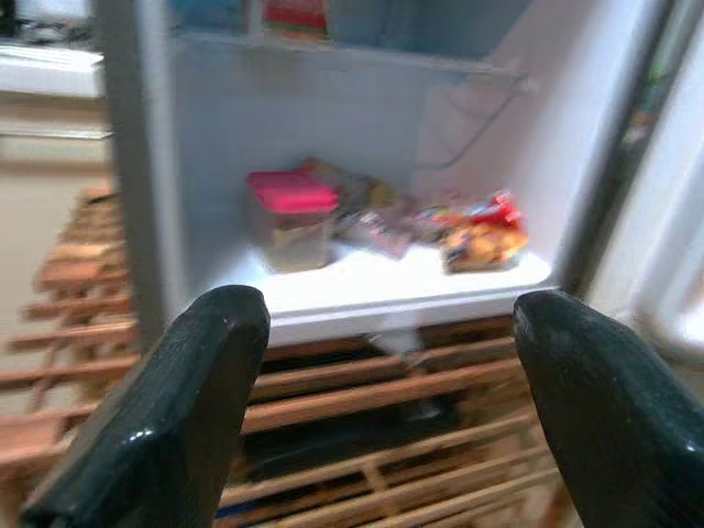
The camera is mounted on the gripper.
Looking at this photo, would you say the point at (378, 348) is nearer to the camera than the point at (147, 138)? True or false?
False
Looking at this photo, would you say the bottom shelf at (363, 289) is nearer to the camera than the point at (383, 442)? True or false?
True
Looking at this photo, would you say the point at (496, 111) is nearer to the camera than the point at (607, 29)? True or false?
False
Judging from the image, how far is the bottom shelf at (363, 289) from the point at (607, 29)?
About 308 mm.
Give me the depth of the point at (360, 224).
472 mm or so.
